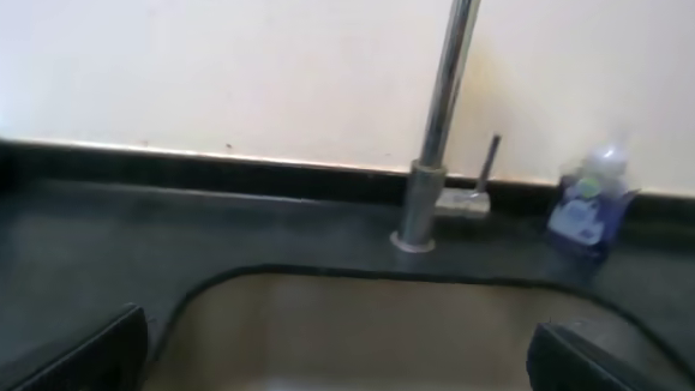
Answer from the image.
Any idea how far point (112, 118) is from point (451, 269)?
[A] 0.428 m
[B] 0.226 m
A
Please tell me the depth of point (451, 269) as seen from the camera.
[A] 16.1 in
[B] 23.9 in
A
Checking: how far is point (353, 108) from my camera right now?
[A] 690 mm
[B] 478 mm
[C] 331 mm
B
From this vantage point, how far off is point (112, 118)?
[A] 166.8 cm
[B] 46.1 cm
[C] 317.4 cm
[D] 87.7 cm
B
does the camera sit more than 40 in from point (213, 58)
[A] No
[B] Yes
A
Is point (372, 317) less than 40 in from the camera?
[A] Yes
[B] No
A
